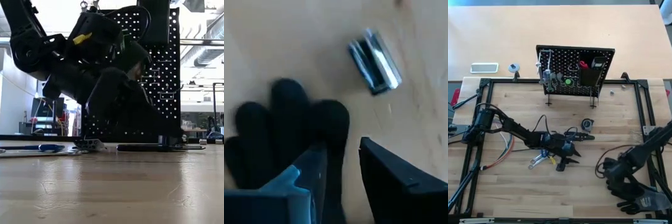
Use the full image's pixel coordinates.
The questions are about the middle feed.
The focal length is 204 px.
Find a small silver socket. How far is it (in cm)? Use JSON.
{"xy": [375, 61], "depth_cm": 9.5}
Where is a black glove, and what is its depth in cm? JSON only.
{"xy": [285, 121], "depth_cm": 10.9}
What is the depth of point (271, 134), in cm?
11.7
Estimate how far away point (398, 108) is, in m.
0.107
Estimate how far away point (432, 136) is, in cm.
10.8
